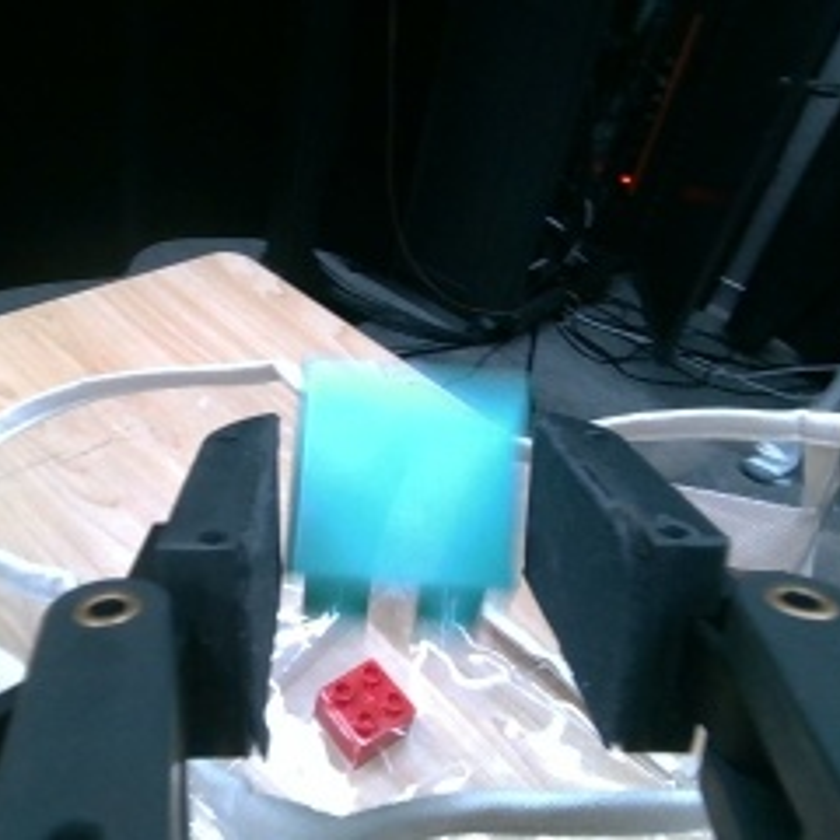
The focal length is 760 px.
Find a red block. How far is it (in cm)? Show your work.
Position in the image: (365, 705)
Endpoints: (326, 736), (401, 686)
Apparent span = sqrt((401 - 326)^2 + (736 - 686)^2) = 90 px
True span ≈ 3.9 cm
Distance from the camera = focal length * true span / apparent span = 760 * 3.9 / 90 = 32.9 cm
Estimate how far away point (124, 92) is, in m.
1.367
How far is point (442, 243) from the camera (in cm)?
171.9
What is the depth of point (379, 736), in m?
0.324
